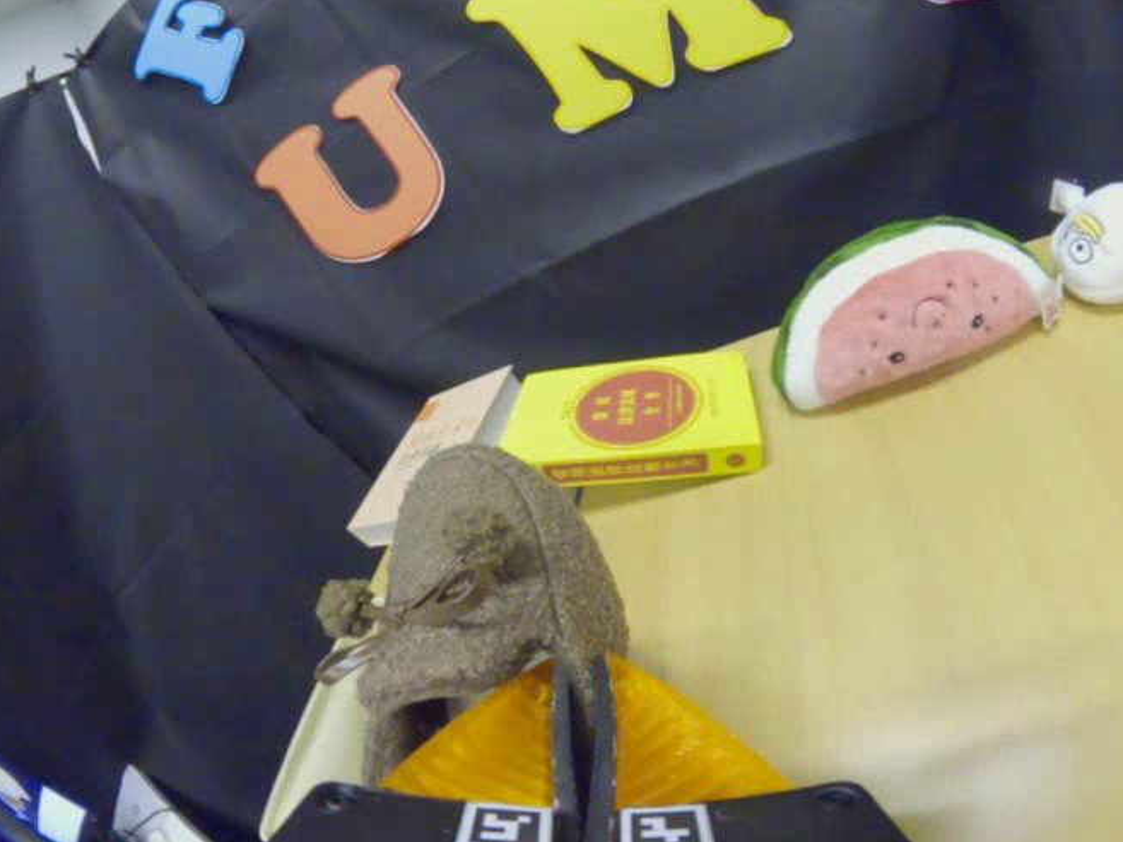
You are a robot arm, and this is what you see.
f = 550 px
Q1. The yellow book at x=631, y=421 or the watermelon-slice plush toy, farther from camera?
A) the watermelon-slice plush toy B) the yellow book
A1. B

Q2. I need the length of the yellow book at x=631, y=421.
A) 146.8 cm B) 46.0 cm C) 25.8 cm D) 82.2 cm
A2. C

